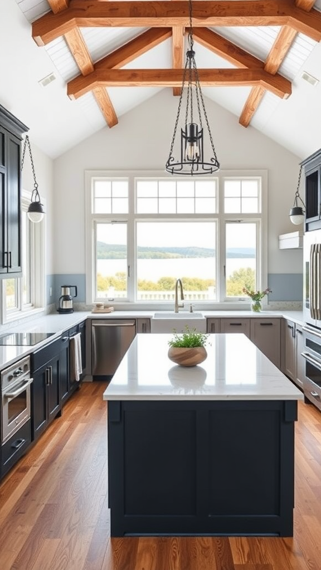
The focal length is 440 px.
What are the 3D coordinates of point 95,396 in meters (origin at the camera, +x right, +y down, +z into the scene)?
(-0.77, 1.32, 5.28)

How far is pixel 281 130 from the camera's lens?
19.2 feet

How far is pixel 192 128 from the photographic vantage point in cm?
280

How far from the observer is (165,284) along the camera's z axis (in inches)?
258

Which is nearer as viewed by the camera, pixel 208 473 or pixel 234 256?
pixel 208 473

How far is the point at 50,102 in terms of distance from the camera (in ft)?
15.9

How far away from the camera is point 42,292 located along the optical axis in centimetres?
586

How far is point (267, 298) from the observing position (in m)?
6.40

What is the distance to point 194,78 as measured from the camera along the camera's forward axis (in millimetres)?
5234

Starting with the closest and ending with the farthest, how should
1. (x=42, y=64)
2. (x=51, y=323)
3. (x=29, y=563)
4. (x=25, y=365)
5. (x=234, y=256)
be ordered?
(x=29, y=563) → (x=25, y=365) → (x=42, y=64) → (x=51, y=323) → (x=234, y=256)

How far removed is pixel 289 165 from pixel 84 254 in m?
3.21

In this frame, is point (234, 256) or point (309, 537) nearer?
point (309, 537)

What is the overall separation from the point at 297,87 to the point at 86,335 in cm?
381

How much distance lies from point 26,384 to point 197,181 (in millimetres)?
4092

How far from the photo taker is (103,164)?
6.39 metres

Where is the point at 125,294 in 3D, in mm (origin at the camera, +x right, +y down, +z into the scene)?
(-512, 135, 6527)

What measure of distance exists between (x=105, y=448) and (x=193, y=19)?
3.91 meters

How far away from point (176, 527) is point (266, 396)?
927mm

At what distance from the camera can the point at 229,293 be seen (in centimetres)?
648

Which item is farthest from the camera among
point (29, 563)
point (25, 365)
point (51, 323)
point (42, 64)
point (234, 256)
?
point (234, 256)

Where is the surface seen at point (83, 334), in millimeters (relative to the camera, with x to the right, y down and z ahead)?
(-984, 629, 5656)

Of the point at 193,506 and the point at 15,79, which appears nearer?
the point at 193,506

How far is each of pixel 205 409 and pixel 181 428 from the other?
174mm
